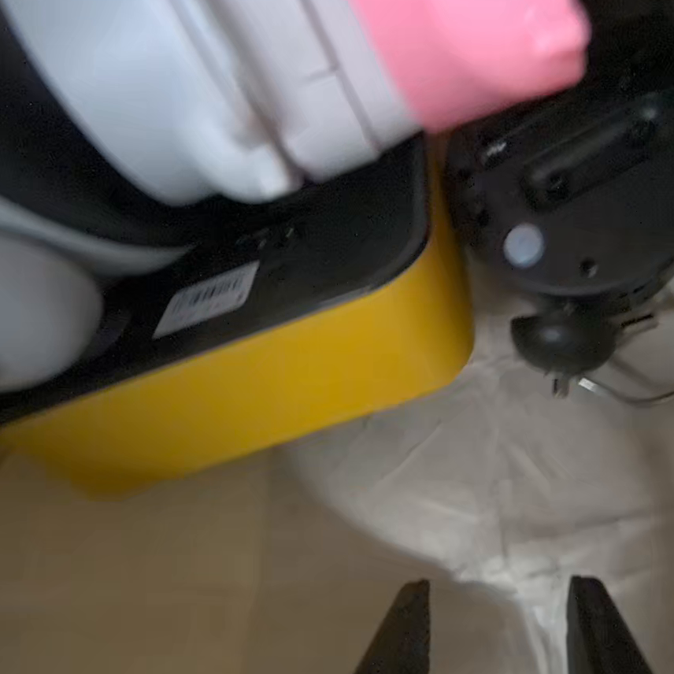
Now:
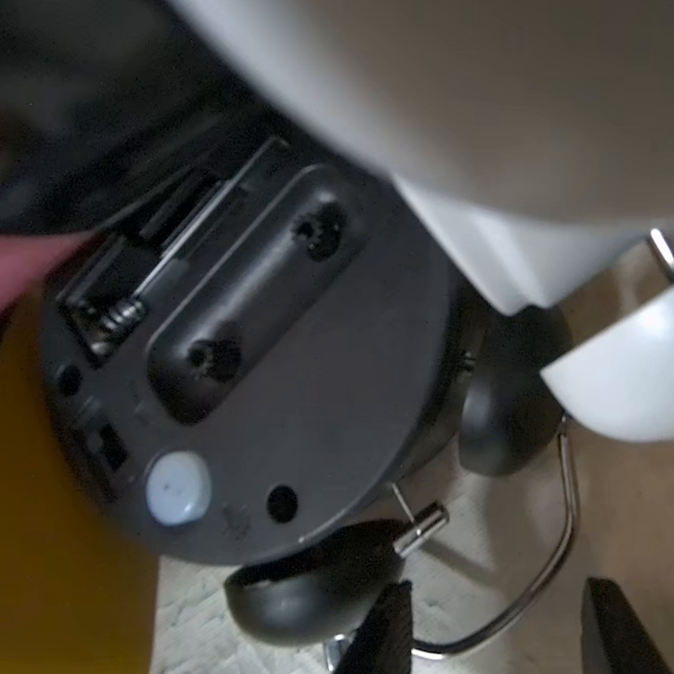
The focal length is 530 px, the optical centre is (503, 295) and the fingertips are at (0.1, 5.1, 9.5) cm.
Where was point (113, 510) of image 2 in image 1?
[479, 250]
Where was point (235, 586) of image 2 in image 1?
[519, 323]
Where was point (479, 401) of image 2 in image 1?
out of view
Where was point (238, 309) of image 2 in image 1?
[575, 163]
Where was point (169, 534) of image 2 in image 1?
[510, 269]
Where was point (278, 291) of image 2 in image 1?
[602, 160]
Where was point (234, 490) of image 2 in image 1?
[558, 254]
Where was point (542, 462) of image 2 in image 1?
out of view
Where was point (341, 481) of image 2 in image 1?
[626, 265]
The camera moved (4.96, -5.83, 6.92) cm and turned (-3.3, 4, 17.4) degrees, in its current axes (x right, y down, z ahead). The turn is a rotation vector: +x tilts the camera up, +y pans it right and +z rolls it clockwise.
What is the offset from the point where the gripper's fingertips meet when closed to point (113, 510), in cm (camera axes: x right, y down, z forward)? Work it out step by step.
In image 1: (479, 250)
Lens distortion: small
Without the rotation = (479, 250) rotated by (3.3, -4, -17.4) degrees = (425, 234)
Parallax in x = 425 - 113 = 312 px
Pixels from centre = 425 - 503 = -78 px
Depth = (focal length · move right - pixels from centre · move ahead) / parallax = (530 · 4.96 - (-78) · 6.92) / 312 = (2628.8 - (-539.76)) / 312 = 3168.56 / 312 = 10.2 cm
Right of the camera ≈ -7.5 cm
Down from the camera ≈ 3.9 cm
Offset = (right, down, depth) - fingertips = (-7.5, 3.9, 10.2) - (0.1, 5.1, 9.5) = (-7.6, -1.2, 0.7) cm
Between the fingers? no
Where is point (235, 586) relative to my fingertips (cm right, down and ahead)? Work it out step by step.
In image 1: (519, 323)
Lens distortion: small
Without the rotation = (519, 323) rotated by (3.3, -4, -17.4) degrees = (486, 292)
Parallax in y = 292 - 586 = -294 px
Pixels from centre = 292 - 295 = -3 px
Depth = (focal length · move down - pixels from centre · move ahead) / parallax = (530 · (-5.83) - (-3) · 6.92) / (-294) = (-3089.9 - (-20.76)) / (-294) = -3069.14 / (-294) = 10.4 cm
Right of the camera ≈ -5.2 cm
Down from the camera ≈ 5.3 cm
Offset = (right, down, depth) - fingertips = (-5.2, 5.3, 10.4) - (0.1, 5.1, 9.5) = (-5.3, 0.2, 0.9) cm
Between the fingers? no
